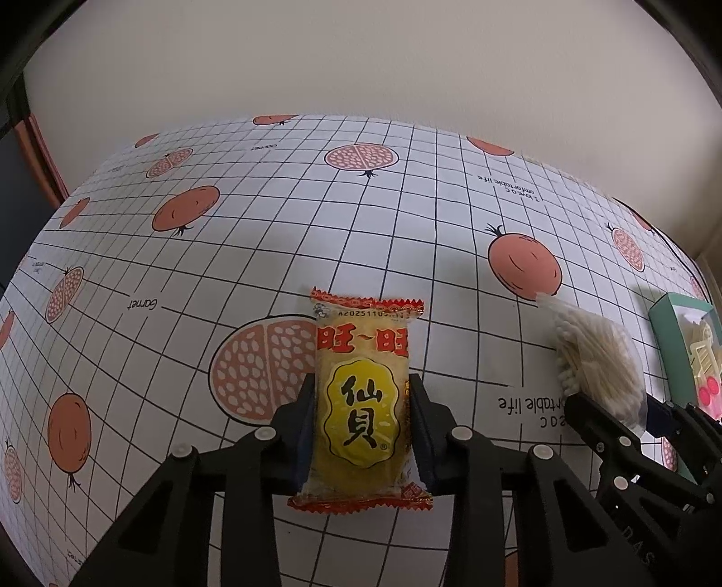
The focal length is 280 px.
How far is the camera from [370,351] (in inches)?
4.30

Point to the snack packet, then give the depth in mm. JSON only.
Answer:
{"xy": [364, 407], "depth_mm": 95}

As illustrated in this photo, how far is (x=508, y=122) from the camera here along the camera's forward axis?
0.981 ft

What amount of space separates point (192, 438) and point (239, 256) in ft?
0.387

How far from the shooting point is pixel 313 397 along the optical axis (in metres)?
0.097

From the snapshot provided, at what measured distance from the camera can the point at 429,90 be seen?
0.987ft

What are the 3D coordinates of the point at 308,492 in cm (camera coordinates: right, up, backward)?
(-1.9, -7.0, -7.8)

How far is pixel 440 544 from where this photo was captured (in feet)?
0.271

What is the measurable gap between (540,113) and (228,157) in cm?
42.3

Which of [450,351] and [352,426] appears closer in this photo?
[352,426]

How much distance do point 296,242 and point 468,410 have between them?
145 millimetres

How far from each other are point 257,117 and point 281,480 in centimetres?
43.9

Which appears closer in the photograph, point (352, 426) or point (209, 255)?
point (352, 426)

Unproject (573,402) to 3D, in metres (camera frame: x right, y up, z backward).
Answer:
(0.113, -0.055, -0.107)

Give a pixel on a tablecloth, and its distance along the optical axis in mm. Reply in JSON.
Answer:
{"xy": [316, 203], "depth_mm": 206}

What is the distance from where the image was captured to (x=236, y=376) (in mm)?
128

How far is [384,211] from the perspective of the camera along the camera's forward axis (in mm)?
201

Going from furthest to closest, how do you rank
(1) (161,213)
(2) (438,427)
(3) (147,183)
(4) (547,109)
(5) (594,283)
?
(4) (547,109) → (3) (147,183) → (1) (161,213) → (5) (594,283) → (2) (438,427)

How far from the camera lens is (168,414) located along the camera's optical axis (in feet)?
0.369
